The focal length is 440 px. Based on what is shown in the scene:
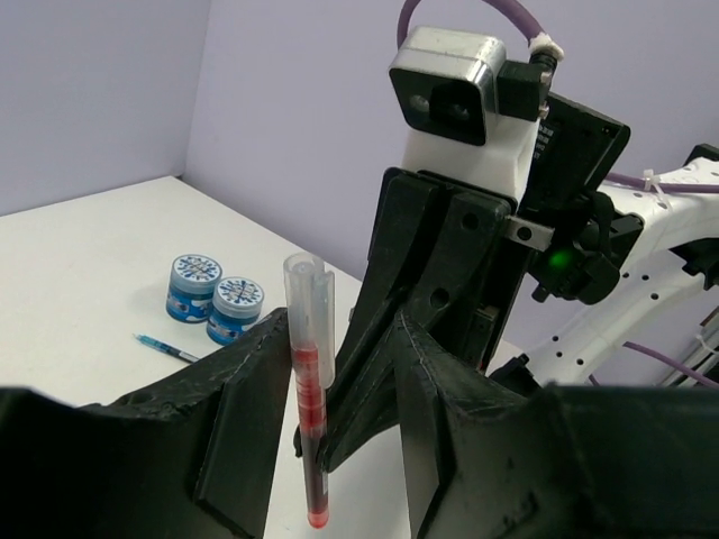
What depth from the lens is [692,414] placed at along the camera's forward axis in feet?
0.11

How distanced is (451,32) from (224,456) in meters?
0.17

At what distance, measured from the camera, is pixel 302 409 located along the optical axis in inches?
5.95

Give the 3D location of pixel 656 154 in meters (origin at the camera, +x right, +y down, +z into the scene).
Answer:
(0.421, -0.169, 0.619)

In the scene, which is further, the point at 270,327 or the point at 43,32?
the point at 43,32

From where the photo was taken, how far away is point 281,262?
79.0 centimetres

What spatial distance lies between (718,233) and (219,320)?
0.54m

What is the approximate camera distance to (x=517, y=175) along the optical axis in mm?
192

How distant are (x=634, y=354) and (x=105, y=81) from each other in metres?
0.97

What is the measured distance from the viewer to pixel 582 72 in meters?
0.62

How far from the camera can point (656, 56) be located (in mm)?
577

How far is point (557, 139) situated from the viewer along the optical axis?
0.757 feet

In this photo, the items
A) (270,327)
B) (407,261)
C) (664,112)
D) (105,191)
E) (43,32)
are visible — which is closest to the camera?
(270,327)

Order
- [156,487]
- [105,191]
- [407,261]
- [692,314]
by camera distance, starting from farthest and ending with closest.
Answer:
[105,191] → [692,314] → [407,261] → [156,487]

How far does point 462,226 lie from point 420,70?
0.206 ft

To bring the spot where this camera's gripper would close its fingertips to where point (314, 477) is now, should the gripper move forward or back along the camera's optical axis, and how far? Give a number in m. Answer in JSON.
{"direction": "forward", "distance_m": 0.024}

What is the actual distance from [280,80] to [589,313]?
636 millimetres

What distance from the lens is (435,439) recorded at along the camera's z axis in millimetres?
66

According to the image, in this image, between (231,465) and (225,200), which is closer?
(231,465)

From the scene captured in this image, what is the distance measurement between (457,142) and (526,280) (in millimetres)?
626

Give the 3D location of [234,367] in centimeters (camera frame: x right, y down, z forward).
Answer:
(-2.7, 2.0, 9.4)

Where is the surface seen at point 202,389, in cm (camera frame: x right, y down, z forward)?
(-2.9, 2.1, 8.1)

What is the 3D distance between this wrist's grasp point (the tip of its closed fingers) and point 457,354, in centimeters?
7.9

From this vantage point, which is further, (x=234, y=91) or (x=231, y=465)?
(x=234, y=91)

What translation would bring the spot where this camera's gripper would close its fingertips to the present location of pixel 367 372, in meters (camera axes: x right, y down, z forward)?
(0.009, 0.023, 0.026)

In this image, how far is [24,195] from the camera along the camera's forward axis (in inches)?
25.56

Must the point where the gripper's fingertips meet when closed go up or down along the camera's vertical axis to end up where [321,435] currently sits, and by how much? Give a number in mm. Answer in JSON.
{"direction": "down", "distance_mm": 43}
